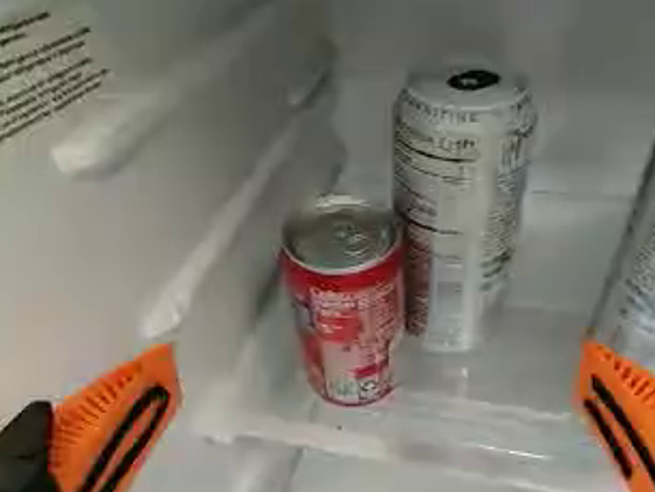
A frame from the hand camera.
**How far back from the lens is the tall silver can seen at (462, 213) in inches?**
9.1 inches

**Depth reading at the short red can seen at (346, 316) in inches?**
9.2 inches

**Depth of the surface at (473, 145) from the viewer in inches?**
8.3 inches

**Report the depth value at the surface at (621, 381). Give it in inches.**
5.7 inches

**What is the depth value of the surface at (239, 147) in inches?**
11.4 inches

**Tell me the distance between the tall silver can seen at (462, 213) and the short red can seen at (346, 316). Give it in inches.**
2.8 inches

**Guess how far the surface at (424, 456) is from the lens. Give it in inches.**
10.1 inches

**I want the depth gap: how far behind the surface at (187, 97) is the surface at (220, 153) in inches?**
1.4 inches

